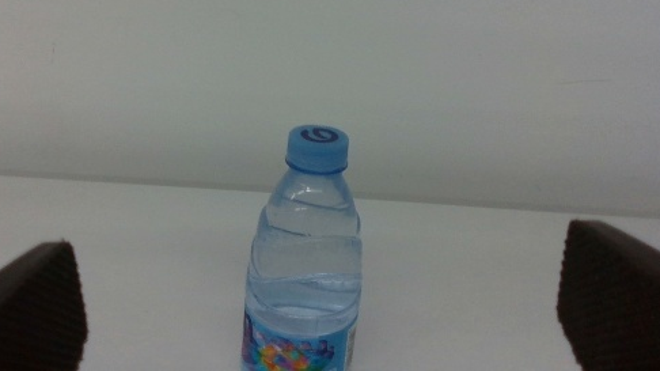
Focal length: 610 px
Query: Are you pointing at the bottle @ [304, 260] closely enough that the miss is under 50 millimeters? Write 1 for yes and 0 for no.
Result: 0
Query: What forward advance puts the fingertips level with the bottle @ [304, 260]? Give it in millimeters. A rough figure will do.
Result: 202 millimeters
